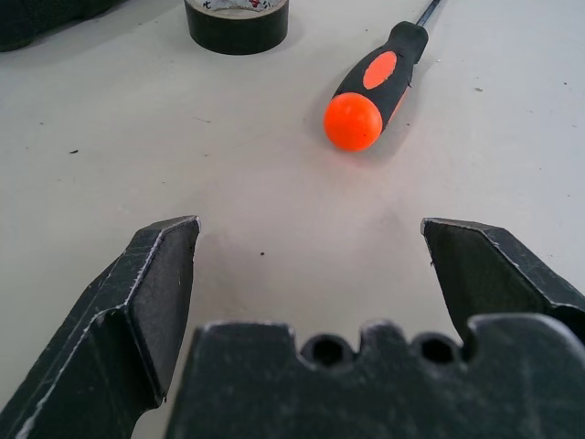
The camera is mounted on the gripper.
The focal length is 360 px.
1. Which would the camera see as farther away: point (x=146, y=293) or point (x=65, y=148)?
point (x=65, y=148)
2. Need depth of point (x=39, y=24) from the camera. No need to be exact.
17 centimetres
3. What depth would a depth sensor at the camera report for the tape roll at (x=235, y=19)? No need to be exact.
17 centimetres
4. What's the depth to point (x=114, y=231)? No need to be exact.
12 centimetres
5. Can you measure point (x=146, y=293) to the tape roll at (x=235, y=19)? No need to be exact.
15 centimetres
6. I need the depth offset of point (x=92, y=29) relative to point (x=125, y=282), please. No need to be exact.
12 centimetres
